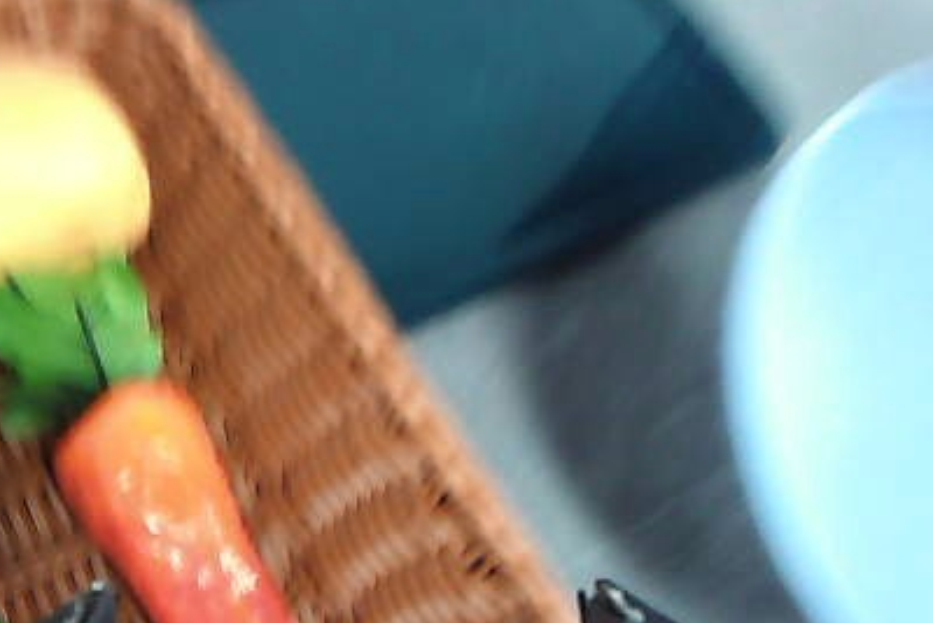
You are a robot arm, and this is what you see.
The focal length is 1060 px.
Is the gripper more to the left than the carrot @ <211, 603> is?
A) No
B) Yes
A) No
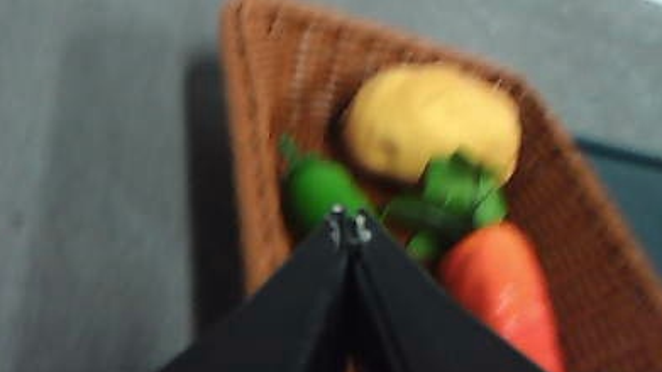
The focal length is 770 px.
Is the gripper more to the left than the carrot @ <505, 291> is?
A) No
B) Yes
B) Yes
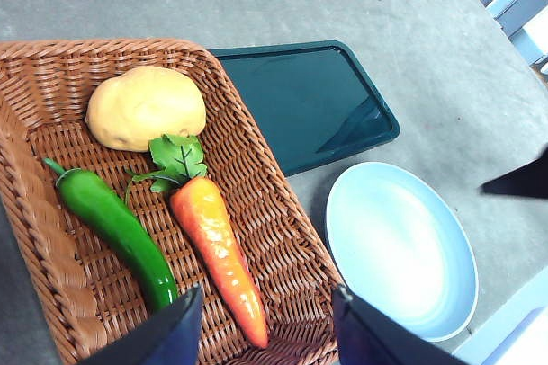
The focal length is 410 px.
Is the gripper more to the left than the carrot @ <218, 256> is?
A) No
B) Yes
A) No
